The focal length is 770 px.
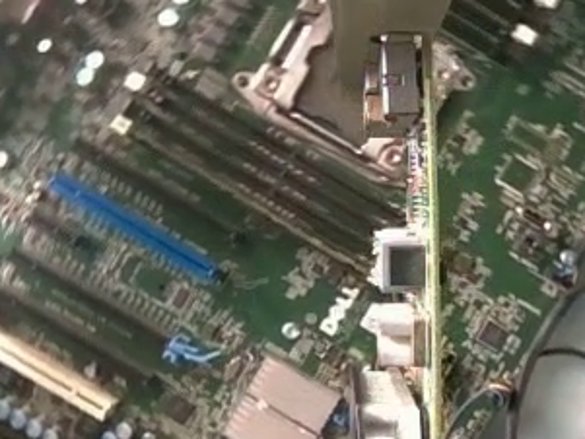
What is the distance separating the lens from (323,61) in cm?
37.8

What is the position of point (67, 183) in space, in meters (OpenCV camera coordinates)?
(-0.108, -0.017, 0.380)

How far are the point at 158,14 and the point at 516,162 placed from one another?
190 millimetres

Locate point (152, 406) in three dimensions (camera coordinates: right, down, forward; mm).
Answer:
(-68, 92, 376)

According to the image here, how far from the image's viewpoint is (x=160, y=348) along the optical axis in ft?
1.24

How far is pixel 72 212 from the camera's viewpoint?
385 millimetres

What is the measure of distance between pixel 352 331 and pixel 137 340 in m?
0.10

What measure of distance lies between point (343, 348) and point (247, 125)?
0.12 metres

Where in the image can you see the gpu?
(420, 354)

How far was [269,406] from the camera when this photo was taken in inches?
14.25

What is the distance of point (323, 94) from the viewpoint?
0.38 m

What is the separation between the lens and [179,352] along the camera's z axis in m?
0.36

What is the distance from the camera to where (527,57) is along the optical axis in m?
0.37

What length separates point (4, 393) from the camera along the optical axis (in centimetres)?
38.2

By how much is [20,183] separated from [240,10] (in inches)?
5.38
